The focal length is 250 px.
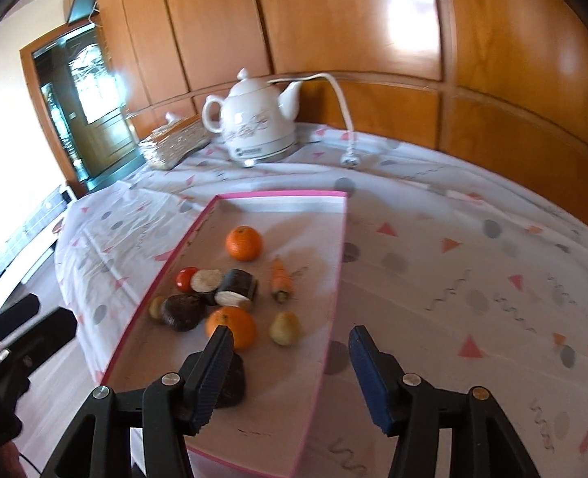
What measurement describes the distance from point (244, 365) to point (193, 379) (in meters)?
0.132

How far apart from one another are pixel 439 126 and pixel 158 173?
64.9 centimetres

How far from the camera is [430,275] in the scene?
0.238 m

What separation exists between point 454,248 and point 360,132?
1.058 ft

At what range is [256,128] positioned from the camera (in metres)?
0.437

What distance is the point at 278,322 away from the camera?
190mm

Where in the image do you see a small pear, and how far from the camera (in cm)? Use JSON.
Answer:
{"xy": [284, 328], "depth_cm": 18.6}

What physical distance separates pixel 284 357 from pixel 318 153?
39.8 centimetres

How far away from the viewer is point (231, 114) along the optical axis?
435mm

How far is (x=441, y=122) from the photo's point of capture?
36.2 cm

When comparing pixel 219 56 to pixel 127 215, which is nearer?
pixel 127 215

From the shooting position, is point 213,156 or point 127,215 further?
point 213,156

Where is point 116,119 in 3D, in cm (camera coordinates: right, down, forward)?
(-294.6, -210.8, 308.9)

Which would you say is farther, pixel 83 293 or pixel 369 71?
pixel 369 71

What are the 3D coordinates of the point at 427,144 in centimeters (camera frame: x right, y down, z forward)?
(25.0, -18.4, 40.4)

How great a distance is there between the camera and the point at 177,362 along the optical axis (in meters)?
0.194

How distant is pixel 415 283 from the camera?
0.764 ft

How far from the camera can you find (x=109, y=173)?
302.9 centimetres
